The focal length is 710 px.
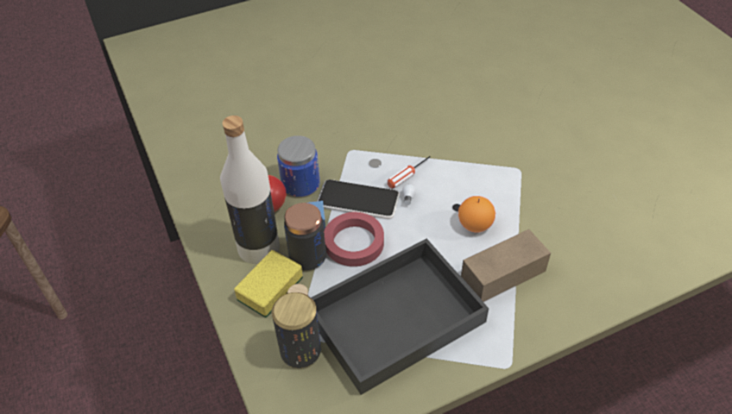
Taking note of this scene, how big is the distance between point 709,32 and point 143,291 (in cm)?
171.1

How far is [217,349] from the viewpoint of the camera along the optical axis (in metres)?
2.040

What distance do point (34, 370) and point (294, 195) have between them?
113.0 cm

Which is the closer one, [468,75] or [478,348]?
[478,348]

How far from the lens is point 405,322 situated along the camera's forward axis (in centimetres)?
117.7

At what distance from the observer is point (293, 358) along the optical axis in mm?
1101

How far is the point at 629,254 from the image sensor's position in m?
1.265

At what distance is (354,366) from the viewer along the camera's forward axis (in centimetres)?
108.2

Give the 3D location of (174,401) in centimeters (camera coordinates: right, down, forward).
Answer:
(-51.8, 52.8, 193.6)

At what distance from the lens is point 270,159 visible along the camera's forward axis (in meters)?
1.441

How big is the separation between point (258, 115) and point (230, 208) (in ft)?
1.355

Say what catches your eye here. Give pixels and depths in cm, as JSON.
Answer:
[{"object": "bulb", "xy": [408, 193], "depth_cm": 134.3}, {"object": "jar", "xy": [299, 166], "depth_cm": 131.0}, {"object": "can", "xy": [297, 329], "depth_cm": 104.0}]

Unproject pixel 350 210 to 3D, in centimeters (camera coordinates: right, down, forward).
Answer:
(-3.0, 0.7, 133.7)

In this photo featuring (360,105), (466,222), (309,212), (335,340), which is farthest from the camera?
(360,105)

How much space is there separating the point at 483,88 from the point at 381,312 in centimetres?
63.0

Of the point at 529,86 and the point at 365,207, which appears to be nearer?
the point at 365,207

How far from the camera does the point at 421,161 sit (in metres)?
1.411

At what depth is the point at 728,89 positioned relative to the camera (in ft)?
5.122
